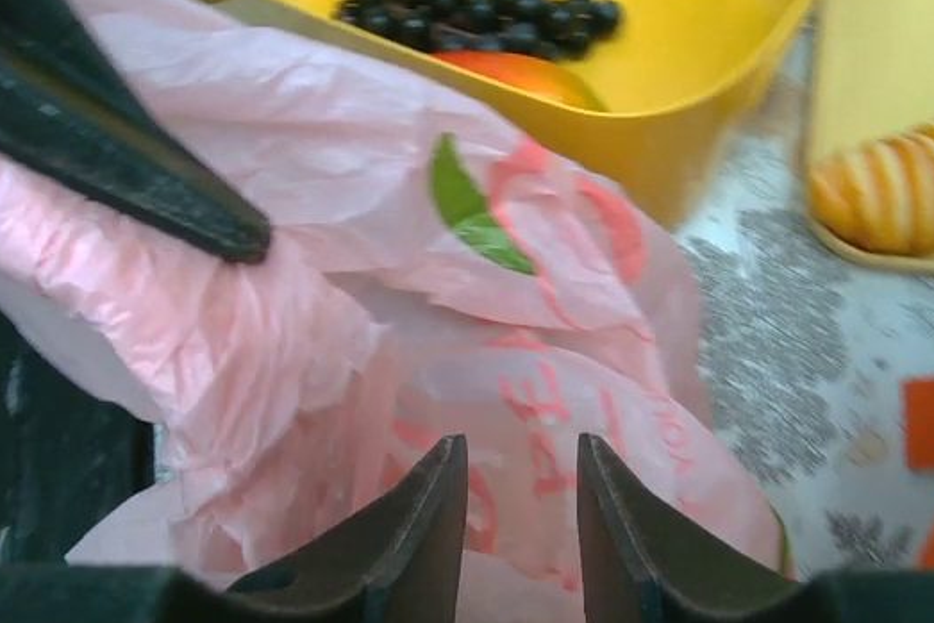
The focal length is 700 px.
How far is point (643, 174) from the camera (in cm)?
26.9
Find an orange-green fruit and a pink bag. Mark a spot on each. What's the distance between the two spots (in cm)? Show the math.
Orange-green fruit: pixel (540, 77), depth ≈ 30.4 cm
Pink bag: pixel (458, 282), depth ≈ 17.0 cm
Difference in the image plane ≈ 10.7 cm
Depth difference = 30.4 - 17.0 = 13.4 cm
Distance = √(difference in the image plane² + depth difference²) = √(10.7² + 13.4²) = 17.1 cm
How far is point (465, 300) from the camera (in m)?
0.170
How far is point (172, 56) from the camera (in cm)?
14.7
